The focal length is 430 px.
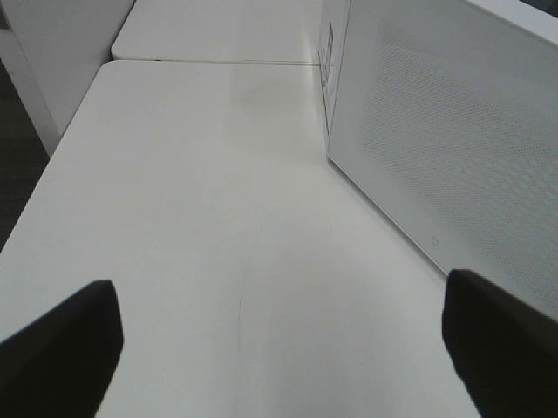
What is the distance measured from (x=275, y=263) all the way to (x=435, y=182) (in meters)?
0.17

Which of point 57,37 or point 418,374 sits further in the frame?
point 57,37

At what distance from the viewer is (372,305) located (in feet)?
1.34

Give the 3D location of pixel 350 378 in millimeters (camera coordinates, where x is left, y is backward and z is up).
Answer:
(-61, -362, -158)

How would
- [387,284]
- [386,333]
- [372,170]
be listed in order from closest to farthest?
[386,333], [387,284], [372,170]

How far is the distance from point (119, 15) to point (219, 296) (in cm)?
56.6

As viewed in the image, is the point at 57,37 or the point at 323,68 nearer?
the point at 57,37

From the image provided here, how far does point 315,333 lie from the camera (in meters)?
0.39

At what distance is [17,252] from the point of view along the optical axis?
439mm

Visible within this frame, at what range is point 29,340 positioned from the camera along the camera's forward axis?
0.09 meters

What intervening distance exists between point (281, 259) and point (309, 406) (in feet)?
0.46

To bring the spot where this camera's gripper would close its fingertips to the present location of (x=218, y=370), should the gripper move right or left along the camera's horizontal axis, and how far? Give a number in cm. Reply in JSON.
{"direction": "left", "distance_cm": 4.9}

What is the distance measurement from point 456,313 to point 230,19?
77.3cm

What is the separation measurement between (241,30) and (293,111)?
24.6 cm

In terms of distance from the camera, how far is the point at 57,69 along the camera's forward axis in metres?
0.55

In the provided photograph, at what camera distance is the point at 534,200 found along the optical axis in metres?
0.31

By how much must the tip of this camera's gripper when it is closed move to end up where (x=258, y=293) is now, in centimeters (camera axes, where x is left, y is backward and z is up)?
(1.8, -29.2, -6.7)

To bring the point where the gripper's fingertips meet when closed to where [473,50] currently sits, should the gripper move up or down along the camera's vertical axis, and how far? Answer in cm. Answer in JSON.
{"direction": "up", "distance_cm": 13.2}

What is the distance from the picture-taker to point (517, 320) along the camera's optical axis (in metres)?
0.09

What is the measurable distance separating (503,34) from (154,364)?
365 millimetres

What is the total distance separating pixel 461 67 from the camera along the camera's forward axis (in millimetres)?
324

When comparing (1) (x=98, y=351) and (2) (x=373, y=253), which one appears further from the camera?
(2) (x=373, y=253)

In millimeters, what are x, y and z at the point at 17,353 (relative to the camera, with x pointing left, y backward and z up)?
(49, -82, -31)

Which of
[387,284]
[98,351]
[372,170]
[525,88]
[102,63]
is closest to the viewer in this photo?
[98,351]

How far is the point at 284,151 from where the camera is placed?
0.55m

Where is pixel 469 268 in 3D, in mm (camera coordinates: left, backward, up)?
(-177, -399, -72)

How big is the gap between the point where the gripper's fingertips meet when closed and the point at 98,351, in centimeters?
4.7
